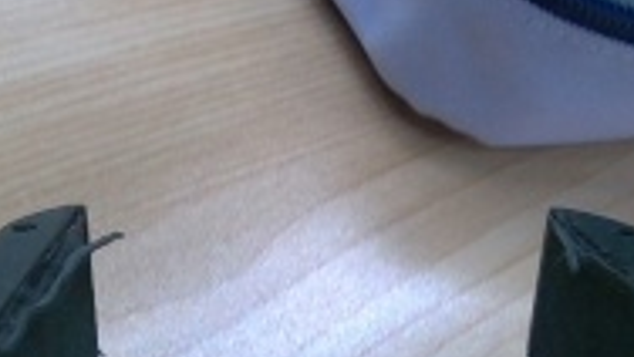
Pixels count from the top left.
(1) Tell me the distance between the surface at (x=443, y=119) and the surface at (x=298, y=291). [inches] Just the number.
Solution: 2.0
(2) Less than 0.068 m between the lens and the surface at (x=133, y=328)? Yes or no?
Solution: No.
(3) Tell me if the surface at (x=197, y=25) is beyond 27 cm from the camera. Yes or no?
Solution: No.
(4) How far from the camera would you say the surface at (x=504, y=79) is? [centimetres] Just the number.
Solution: 14.4
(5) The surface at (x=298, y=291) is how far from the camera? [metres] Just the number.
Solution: 0.137
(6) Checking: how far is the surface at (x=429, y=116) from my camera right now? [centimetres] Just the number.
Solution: 16.0
